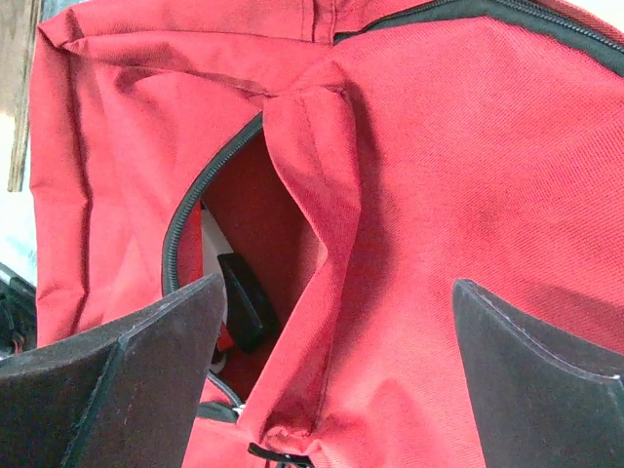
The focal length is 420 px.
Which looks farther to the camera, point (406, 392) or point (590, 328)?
point (406, 392)

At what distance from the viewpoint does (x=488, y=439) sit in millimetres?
105

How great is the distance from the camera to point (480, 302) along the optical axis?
0.11 metres

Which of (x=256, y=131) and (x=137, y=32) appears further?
(x=137, y=32)

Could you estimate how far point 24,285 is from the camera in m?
0.48

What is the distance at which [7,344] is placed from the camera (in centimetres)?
47.8

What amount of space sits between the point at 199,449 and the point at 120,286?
13.6 cm

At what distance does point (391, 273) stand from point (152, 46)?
207 mm

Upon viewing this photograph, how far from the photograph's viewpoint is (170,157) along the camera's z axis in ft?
0.86

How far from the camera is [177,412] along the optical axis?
114 millimetres

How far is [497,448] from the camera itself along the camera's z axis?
98 mm

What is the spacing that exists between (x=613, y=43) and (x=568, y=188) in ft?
0.18

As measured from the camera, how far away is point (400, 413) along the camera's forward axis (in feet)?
0.79

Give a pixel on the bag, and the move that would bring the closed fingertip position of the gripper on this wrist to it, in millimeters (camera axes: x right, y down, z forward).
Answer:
[535, 196], offset (87, -34, 23)

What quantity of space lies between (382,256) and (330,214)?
49 mm

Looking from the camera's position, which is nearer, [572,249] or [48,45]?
[572,249]

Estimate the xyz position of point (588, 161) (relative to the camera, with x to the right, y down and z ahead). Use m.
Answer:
(0.106, -0.028, 0.152)

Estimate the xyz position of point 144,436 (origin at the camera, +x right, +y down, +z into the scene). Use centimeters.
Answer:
(-3.7, 4.5, 9.8)
